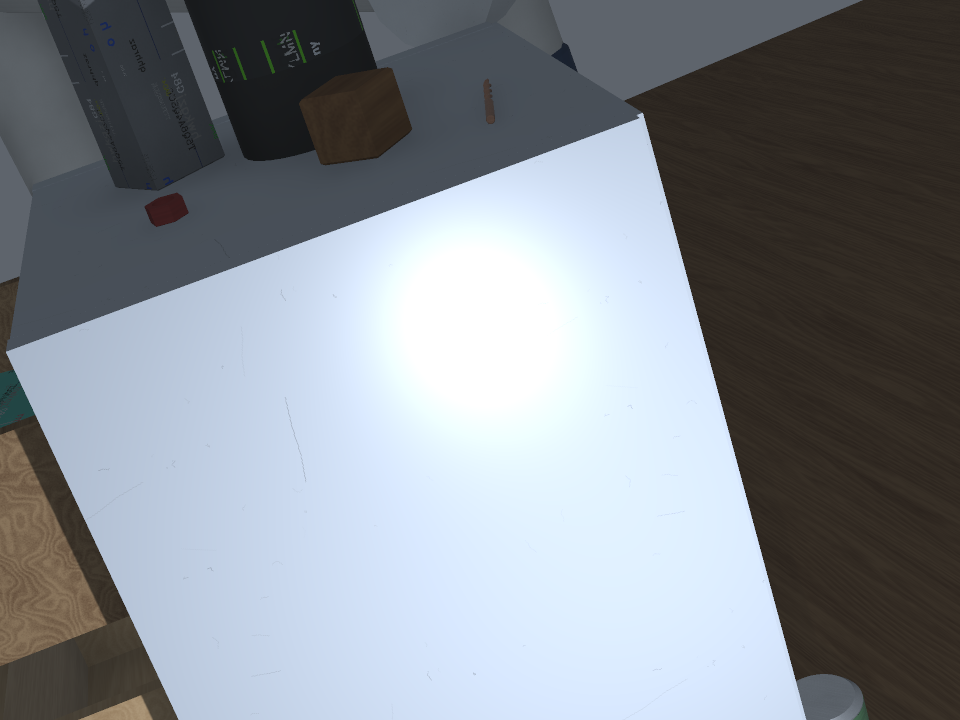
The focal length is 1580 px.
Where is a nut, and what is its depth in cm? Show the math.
Location: (166, 209)
Endpoints: (149, 216), (184, 202)
Size in pixels = sqrt((184 - 149)^2 + (216 - 202)^2) = 38 px
True size: about 1.7 cm
Distance from the camera = focal length * true size / size in pixels = 1580 * 1.7 / 38 = 70.7 cm
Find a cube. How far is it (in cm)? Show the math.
Location: (356, 116)
Endpoints: (309, 132), (402, 101)
Size in pixels = sqrt((402 - 309)^2 + (132 - 101)^2) = 98 px
True size: about 4.4 cm
Distance from the camera = focal length * true size / size in pixels = 1580 * 4.4 / 98 = 70.9 cm
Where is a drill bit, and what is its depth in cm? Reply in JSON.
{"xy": [488, 103], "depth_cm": 70.3}
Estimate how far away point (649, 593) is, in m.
0.70
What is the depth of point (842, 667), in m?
2.55
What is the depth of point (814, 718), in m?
0.93
